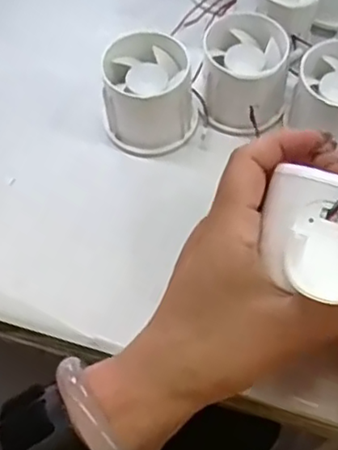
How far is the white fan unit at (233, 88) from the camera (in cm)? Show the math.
Opposite edges: (246, 11), (246, 134)
Real size ≈ 7.6 cm
Size in pixels = 134 - 11 = 123 px
Focal length ≈ 630 px
Distance = focal length * real size / size in pixels = 630 * 7.6 / 123 = 38.9 cm
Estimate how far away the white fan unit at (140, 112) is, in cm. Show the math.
Opposite edges: (149, 31), (149, 156)
Real size ≈ 7.5 cm
Size in pixels = 156 - 31 = 125 px
Distance = focal length * real size / size in pixels = 630 * 7.5 / 125 = 37.8 cm
